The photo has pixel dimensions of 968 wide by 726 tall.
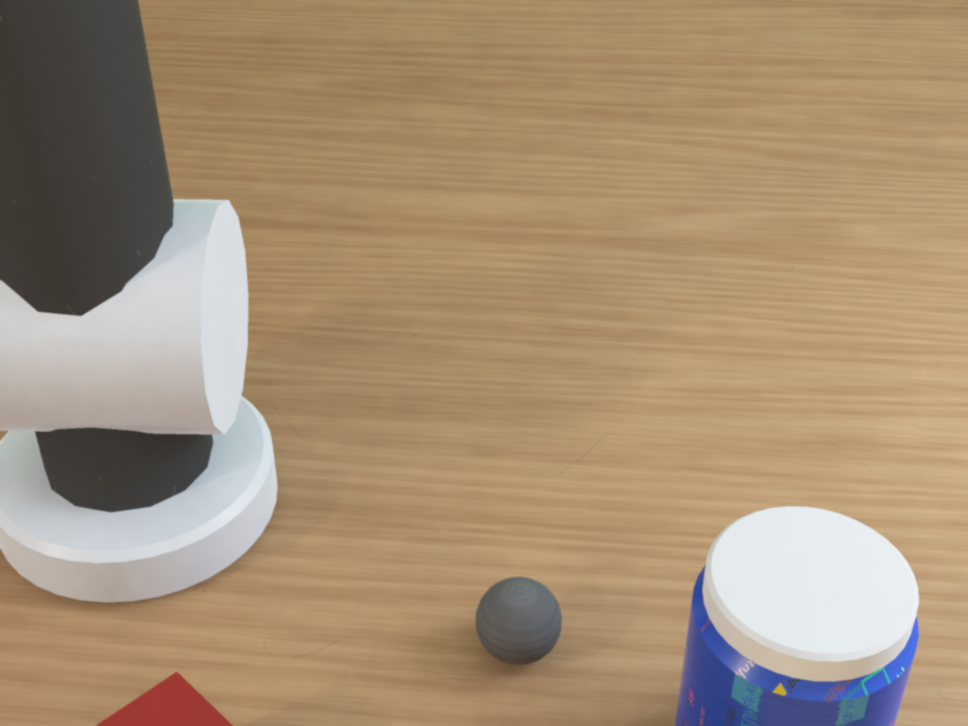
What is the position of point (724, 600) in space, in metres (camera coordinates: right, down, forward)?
(0.089, 0.088, 0.521)

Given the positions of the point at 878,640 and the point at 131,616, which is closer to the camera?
the point at 878,640

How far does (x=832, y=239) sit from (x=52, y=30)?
0.570 metres

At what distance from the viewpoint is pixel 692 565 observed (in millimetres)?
698

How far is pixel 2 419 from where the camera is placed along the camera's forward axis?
2.073 ft

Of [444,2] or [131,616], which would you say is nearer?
[131,616]

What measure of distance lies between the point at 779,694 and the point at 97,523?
13.23 inches

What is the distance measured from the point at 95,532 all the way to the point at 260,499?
3.19 inches

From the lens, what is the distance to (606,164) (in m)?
1.010

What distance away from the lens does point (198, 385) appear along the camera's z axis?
611mm

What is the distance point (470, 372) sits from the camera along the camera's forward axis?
819 millimetres

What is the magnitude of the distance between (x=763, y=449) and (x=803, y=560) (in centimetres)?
23.3

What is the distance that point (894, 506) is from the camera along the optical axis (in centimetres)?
73.1

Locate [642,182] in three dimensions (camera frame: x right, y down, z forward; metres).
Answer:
(0.112, -0.127, 0.990)

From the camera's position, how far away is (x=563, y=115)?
1068mm

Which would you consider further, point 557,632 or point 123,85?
point 557,632

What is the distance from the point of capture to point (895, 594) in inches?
20.59
